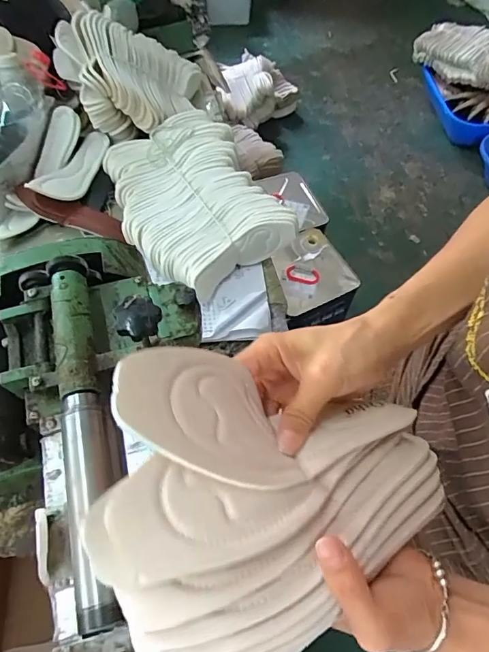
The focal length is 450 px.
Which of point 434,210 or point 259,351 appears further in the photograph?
point 434,210

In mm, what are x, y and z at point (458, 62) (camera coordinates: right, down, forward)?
(900, -1110, 1883)

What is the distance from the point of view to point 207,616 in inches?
8.71

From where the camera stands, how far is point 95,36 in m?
0.931

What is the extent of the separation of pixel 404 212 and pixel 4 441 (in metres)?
1.749

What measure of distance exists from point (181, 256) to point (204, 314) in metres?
0.107

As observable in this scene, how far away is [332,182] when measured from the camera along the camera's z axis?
1.920 m

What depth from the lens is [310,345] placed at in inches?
11.72

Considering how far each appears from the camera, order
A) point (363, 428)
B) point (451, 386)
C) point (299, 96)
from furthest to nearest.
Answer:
1. point (299, 96)
2. point (451, 386)
3. point (363, 428)

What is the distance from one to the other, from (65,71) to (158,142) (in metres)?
0.284

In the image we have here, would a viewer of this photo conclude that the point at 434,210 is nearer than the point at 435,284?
No

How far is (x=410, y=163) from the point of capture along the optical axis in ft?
6.382

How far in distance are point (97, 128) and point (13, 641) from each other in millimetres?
1195

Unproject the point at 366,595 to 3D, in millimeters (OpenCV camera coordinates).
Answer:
(62, 137, 227)

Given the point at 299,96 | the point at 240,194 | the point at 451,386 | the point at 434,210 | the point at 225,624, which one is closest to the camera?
the point at 225,624

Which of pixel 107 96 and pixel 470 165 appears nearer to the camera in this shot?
pixel 107 96

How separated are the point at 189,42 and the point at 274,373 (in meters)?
1.135

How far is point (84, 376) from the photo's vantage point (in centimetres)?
39.9

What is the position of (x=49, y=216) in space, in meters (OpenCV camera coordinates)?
(-0.352, -0.197, 0.806)

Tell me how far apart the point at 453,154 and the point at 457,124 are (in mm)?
131

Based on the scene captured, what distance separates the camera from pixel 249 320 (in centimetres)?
70.2

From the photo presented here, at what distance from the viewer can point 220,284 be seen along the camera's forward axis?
76.3 centimetres

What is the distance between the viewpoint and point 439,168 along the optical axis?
192.3 cm
